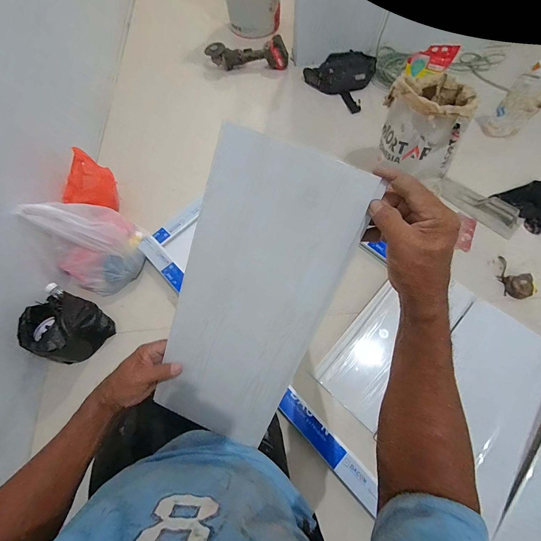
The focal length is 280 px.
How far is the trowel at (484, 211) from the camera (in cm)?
95.8
